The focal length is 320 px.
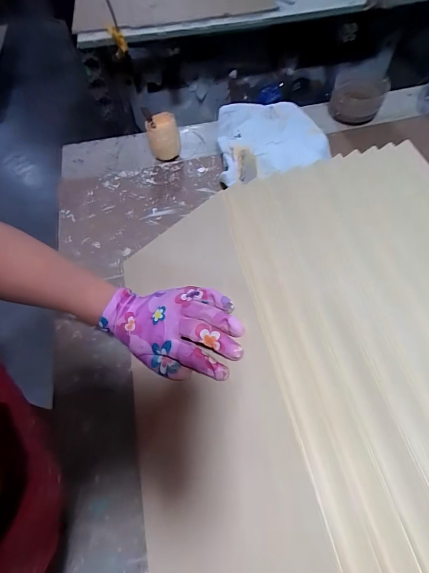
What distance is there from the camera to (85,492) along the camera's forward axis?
1.173 feet

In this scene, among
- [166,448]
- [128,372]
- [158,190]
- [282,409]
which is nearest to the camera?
[282,409]

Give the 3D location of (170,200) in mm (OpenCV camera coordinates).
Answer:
(-81, -158, 580)

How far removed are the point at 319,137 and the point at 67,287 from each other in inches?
21.73

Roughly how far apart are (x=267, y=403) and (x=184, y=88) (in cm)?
163.5

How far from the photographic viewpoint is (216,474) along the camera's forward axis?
31.3cm

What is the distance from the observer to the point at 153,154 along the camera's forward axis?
635mm

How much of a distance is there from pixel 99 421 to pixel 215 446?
15.9cm

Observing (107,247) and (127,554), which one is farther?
(107,247)

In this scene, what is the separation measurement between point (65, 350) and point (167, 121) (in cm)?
44.8

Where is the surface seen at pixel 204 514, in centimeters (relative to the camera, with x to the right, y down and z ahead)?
(-0.9, 21.7, 30.2)

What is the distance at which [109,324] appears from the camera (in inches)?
14.97

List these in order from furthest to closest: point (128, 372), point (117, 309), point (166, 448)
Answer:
point (128, 372) > point (117, 309) > point (166, 448)

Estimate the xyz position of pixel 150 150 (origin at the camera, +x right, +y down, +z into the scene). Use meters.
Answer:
(-0.128, -0.273, 0.632)

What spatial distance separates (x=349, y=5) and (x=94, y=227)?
3.561 ft

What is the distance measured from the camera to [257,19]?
1.031m

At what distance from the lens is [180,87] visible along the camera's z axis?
152.8 cm

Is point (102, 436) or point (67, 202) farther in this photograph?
point (67, 202)

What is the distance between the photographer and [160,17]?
3.625ft

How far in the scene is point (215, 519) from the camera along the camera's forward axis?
0.298 meters

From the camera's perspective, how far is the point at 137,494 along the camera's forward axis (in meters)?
0.356

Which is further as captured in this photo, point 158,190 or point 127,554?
point 158,190

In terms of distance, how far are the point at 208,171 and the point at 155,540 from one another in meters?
0.566
